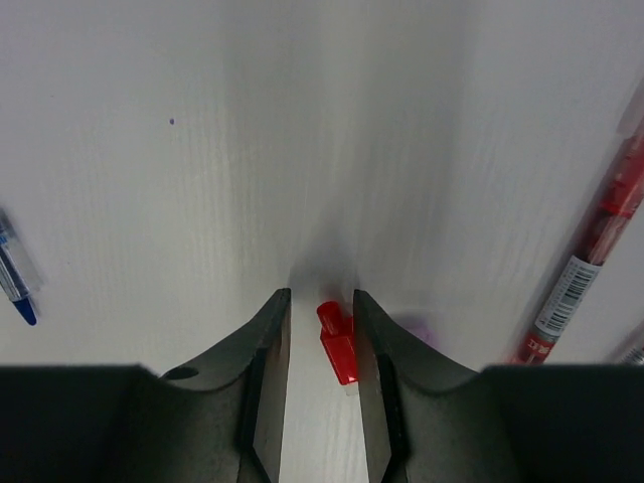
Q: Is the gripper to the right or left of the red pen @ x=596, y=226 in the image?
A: left
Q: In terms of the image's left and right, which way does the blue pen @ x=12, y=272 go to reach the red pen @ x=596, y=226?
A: right
